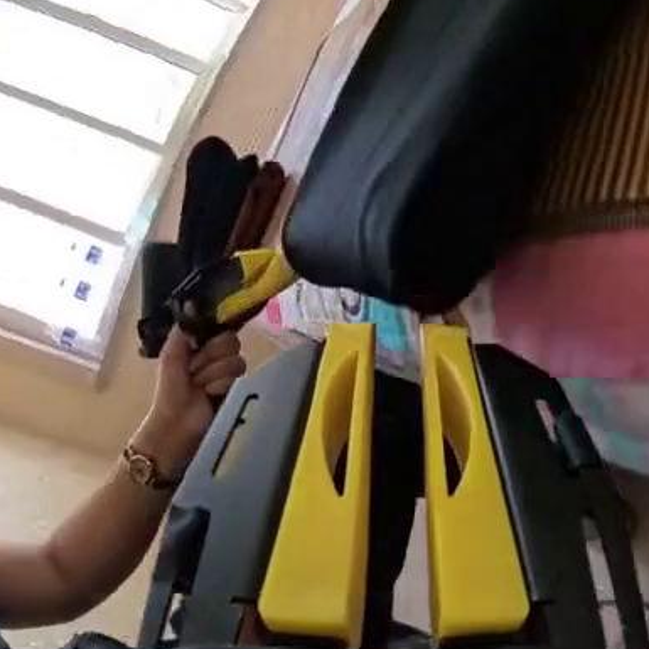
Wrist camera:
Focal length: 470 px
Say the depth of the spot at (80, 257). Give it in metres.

1.56 metres.

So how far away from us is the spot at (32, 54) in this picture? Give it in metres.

1.48 metres.

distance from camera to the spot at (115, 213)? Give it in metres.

1.62 metres.

